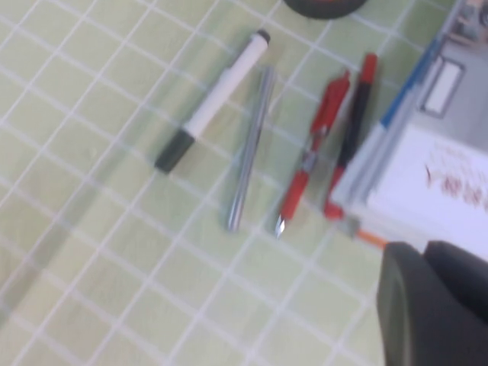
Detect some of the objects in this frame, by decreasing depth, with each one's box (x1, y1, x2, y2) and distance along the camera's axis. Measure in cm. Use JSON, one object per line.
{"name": "silver metal pen", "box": [228, 66, 275, 232], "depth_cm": 39.1}
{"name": "white marker", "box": [156, 30, 271, 173], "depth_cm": 38.4}
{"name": "red pen", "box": [275, 71, 350, 237], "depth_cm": 37.5}
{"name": "red pen", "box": [324, 53, 377, 220], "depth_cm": 37.0}
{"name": "white book", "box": [367, 125, 488, 258], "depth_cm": 29.3}

